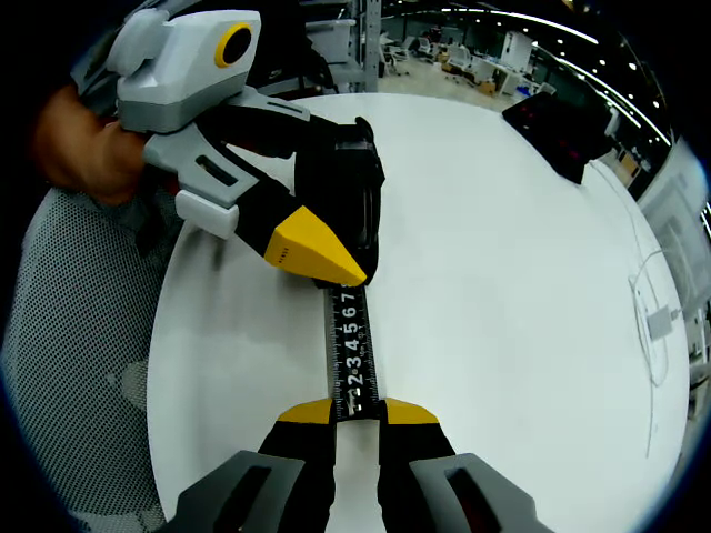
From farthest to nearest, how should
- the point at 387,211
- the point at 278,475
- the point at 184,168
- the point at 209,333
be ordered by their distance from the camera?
the point at 387,211 → the point at 209,333 → the point at 184,168 → the point at 278,475

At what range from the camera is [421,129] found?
0.28m

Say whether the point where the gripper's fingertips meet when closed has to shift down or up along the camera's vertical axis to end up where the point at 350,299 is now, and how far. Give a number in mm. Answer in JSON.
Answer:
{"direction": "up", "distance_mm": 52}

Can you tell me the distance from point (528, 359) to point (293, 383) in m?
0.17

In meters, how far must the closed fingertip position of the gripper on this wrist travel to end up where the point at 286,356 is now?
0.05

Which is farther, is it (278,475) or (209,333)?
(209,333)

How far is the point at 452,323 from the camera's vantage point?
150 millimetres

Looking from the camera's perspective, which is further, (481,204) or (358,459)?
(481,204)

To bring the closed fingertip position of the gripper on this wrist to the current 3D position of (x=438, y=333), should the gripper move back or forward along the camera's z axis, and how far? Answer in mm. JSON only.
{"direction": "forward", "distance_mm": 22}

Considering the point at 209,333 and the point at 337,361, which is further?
the point at 209,333

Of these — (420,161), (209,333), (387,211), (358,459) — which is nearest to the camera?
(358,459)

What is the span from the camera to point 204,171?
90 millimetres

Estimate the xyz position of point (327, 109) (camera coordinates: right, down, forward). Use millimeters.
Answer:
(-54, -303, 330)

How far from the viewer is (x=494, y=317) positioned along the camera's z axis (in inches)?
5.95

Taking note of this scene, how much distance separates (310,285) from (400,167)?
0.536ft

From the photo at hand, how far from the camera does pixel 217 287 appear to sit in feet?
0.54

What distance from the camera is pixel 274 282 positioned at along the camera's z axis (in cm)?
16.6

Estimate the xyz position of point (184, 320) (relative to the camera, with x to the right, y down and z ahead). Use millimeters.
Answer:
(-138, 30, 149)

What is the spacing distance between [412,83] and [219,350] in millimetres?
3262

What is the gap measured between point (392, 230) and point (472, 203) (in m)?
0.09

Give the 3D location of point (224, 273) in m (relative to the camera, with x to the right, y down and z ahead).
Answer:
(-0.108, -0.007, 0.169)

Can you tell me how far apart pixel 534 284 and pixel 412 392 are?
140mm

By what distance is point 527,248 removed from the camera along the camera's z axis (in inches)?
7.03

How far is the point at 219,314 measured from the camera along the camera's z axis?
0.15m

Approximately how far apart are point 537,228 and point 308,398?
0.854 feet

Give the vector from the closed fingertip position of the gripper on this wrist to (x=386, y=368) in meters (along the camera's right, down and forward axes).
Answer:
(0.013, -0.009, 0.012)

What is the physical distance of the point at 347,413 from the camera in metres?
0.10
